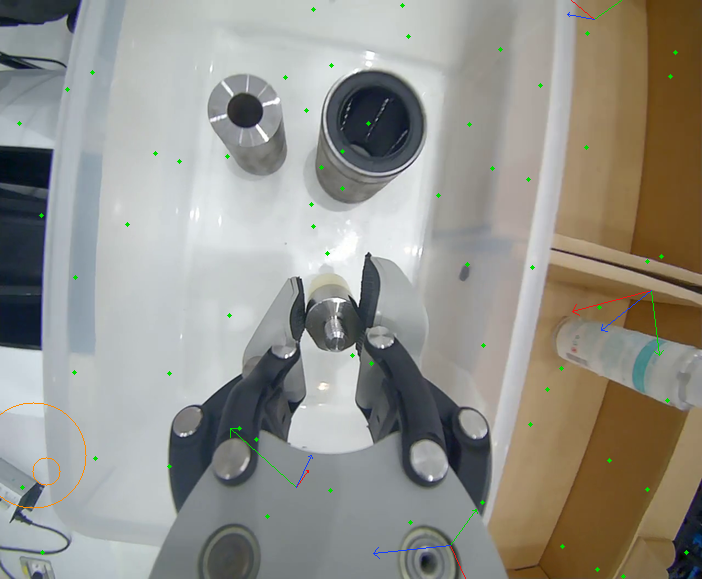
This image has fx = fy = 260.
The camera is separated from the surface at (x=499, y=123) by 14 cm.
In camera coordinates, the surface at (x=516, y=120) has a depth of 12 cm.
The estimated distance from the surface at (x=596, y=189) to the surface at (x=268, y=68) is 29 cm.
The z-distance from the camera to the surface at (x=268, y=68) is 18 cm.
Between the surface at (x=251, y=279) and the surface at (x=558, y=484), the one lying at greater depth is the surface at (x=558, y=484).
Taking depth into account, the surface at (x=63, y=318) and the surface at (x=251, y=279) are 11 cm apart.
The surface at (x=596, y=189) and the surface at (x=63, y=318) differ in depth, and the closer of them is the surface at (x=63, y=318).
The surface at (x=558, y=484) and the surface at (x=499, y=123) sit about 34 cm from each other.
